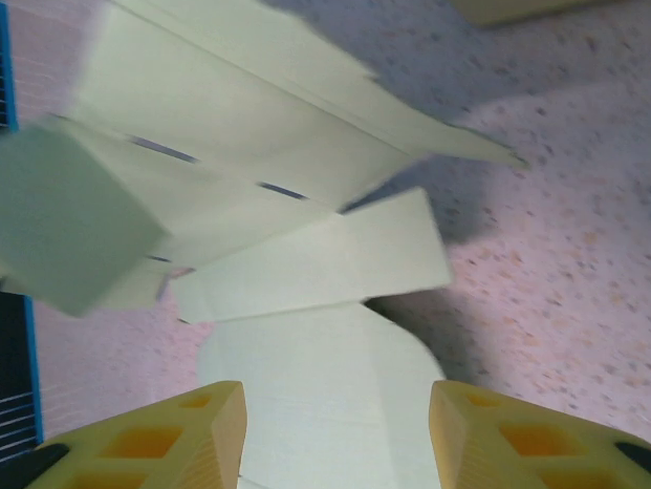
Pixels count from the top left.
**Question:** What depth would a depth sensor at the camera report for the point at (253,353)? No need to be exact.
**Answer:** I'd estimate 25 cm.

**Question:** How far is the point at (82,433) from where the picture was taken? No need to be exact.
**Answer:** Looks like 7 cm.

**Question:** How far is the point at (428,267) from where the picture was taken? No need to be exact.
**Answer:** That's 15 cm.

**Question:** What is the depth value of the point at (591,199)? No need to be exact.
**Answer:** Depth: 13 cm.

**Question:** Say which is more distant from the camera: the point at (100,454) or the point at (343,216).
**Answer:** The point at (343,216) is the more distant one.

